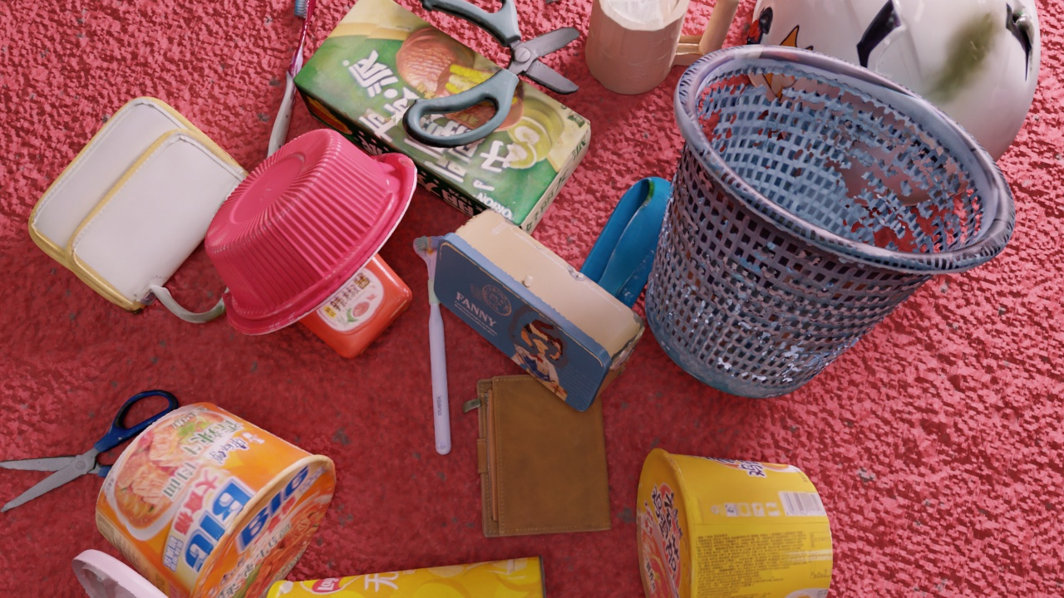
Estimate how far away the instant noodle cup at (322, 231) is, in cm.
59.5
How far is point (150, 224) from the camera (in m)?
0.632
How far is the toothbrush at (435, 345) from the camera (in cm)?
65.6
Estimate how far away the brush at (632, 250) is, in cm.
64.2
